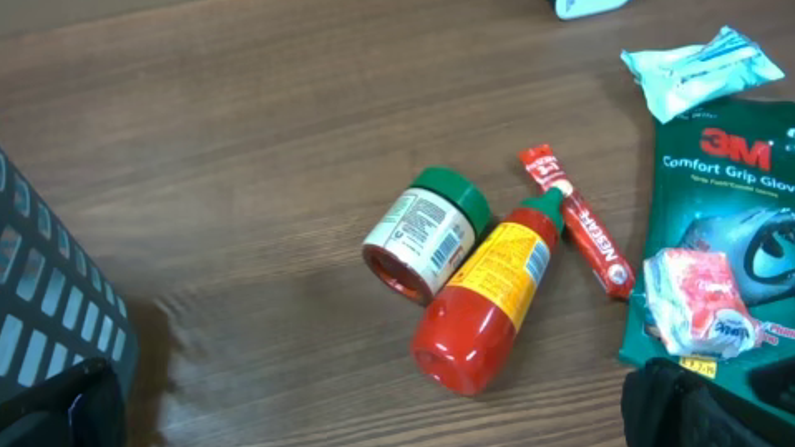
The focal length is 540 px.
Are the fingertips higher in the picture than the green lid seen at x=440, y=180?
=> No.
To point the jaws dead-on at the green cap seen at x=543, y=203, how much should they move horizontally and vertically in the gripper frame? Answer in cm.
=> Move the gripper 12.6 cm right and 11.7 cm down.
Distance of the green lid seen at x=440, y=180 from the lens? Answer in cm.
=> Roughly 39.8 cm.
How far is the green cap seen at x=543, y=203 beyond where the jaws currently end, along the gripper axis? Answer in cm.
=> Estimated 30.2 cm.
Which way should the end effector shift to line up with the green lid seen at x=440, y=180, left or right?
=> Pretty sure it's right.
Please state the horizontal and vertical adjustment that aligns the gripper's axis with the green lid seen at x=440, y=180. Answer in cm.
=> Shift 4.4 cm right and 9.3 cm down.
